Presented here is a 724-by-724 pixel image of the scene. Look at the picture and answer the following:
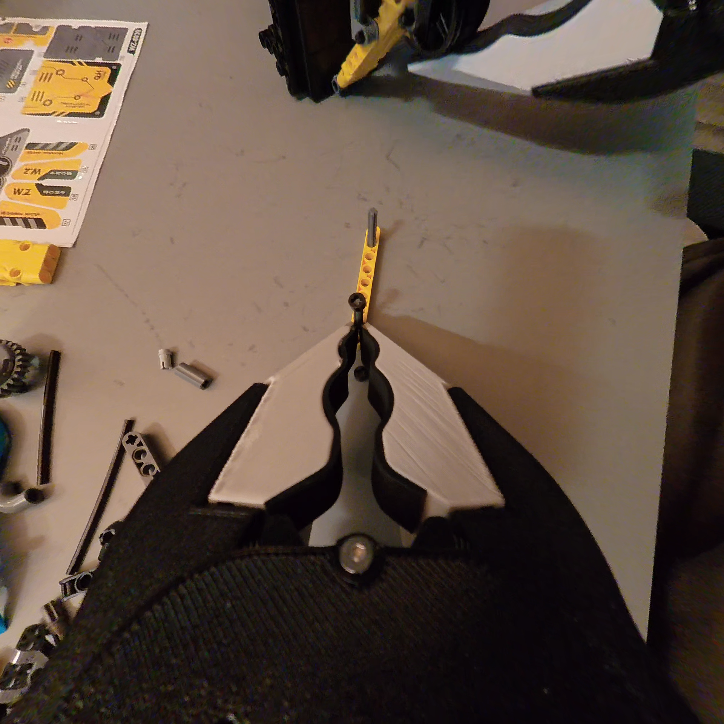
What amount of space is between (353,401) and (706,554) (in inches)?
6.14

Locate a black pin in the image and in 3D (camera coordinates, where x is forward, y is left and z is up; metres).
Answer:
(356,300), at (0.137, 0.002, 0.028)

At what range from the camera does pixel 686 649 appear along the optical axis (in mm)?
112

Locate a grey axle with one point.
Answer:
(371, 224)

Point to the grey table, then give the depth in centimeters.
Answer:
(235, 235), 17.7 centimeters

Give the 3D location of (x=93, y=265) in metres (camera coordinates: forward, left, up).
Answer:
(0.171, 0.151, 0.054)

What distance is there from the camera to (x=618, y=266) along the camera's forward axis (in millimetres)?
172

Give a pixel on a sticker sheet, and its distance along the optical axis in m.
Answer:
(65, 128), 0.197 m

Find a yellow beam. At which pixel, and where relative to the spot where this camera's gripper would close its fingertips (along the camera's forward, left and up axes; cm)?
(367, 273), offset (1.1, -0.3, 3.3)

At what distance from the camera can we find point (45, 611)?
12.3cm

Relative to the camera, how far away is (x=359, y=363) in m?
0.16

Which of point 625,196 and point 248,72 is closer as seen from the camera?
point 625,196

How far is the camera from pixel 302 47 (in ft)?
0.58

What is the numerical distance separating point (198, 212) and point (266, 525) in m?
0.19

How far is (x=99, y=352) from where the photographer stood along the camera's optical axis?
0.518 feet

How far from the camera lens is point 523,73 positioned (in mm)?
135

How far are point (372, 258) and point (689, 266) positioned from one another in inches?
7.73

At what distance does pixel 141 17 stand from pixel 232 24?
6.9 centimetres

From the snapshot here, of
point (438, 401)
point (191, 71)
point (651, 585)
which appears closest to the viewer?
point (438, 401)

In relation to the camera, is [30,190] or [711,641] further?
[30,190]

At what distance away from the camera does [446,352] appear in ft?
0.52

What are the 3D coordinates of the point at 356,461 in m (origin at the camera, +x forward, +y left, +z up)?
(0.145, 0.003, -0.047)
